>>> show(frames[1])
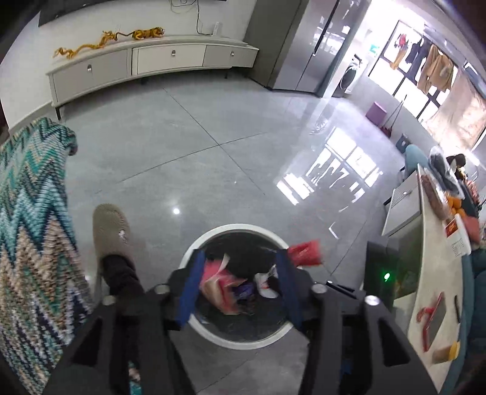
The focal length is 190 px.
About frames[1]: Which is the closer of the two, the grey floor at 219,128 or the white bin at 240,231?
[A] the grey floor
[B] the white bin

[B]

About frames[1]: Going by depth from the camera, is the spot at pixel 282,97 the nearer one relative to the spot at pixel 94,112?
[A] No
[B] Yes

[A]

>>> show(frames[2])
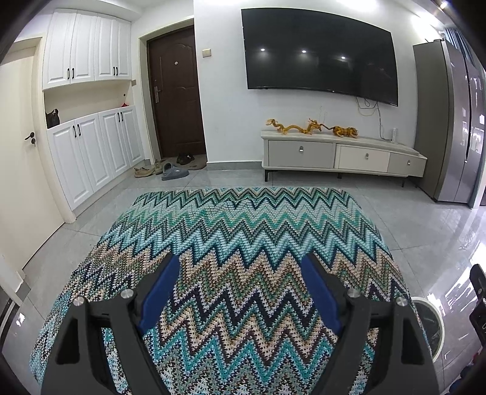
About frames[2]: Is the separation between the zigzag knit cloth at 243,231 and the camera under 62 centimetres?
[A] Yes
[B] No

[A]

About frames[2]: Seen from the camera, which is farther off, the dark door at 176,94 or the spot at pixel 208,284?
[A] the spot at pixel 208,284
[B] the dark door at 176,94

[B]

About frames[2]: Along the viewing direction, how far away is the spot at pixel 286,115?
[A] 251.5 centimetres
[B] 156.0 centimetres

[B]

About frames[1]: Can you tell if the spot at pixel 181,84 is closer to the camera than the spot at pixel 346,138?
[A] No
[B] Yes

[B]

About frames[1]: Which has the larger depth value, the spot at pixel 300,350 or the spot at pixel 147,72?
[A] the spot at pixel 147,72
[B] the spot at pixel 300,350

[A]

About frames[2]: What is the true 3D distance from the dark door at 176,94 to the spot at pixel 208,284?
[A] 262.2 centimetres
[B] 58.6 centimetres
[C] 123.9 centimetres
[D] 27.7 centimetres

[A]

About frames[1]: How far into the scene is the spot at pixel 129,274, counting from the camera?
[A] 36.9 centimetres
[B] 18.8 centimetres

[A]

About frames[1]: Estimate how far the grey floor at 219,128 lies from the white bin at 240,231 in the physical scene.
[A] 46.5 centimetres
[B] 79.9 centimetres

[B]

